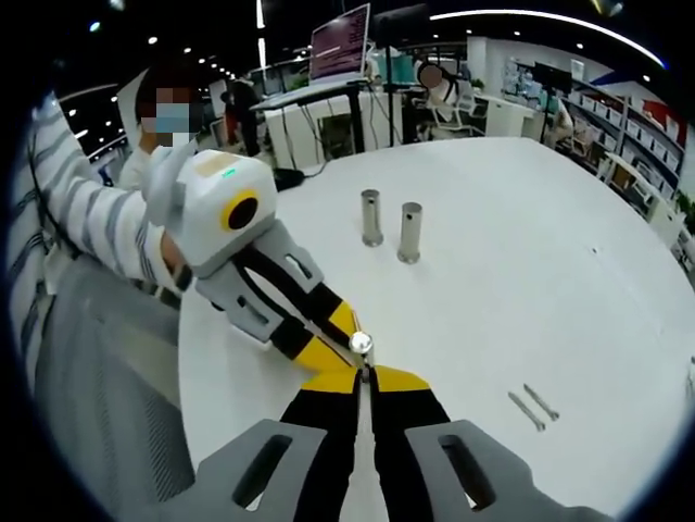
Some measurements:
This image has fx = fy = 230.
Comparing how far the metal pin @ (x=359, y=344) and the surface at (x=480, y=146) are from the camera, the farther is the surface at (x=480, y=146).
For the surface at (x=275, y=311) versus the surface at (x=429, y=107), the deeper object is the surface at (x=429, y=107).
Behind the surface at (x=418, y=313), at a greater camera distance, sits the surface at (x=264, y=104), by 10 inches.
The distance separating the surface at (x=418, y=313) and the metal pin @ (x=359, y=344) is roughly 4 inches.
Subtracting the depth of the surface at (x=307, y=355) from that of the surface at (x=355, y=251) gives 5 inches.
Between the surface at (x=429, y=107) and the surface at (x=480, y=146), the distance is 67 inches.
